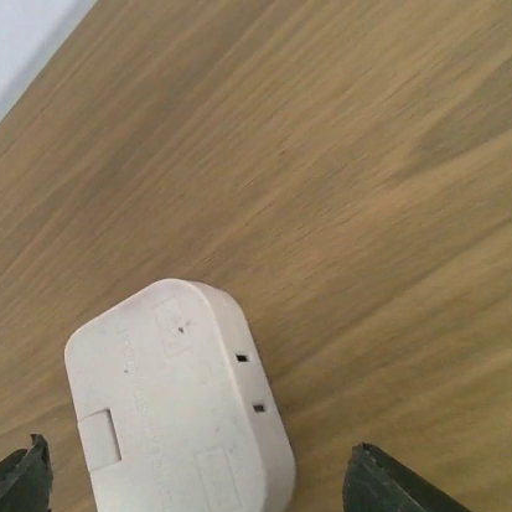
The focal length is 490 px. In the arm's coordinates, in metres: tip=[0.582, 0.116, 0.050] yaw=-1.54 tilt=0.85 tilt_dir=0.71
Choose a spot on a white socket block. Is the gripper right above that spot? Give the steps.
White socket block: at (189, 453)
Where the gripper would land: (231, 467)
Gap right in the image ~ -0.012 m
Gap up in the image ~ 0.002 m
Image right, in the arm's axes = (cos(yaw), sin(yaw)) = (cos(-1.54), sin(-1.54)) = (0.031, -1.000)
Image up, in the arm's axes = (-sin(yaw), cos(yaw)) = (1.000, 0.031)
Move = gap right * image right + gap up * image up = -0.012 * (0.031, -1.000) + 0.002 * (1.000, 0.031) = (0.002, 0.012) m
New position = tip + move = (0.582, 0.116) + (0.002, 0.012) = (0.584, 0.128) m
Length of the move = sqrt(0.002**2 + 0.012**2) = 0.012 m
Lined up (within 0.02 m)? 0.012 < 0.02, so yes
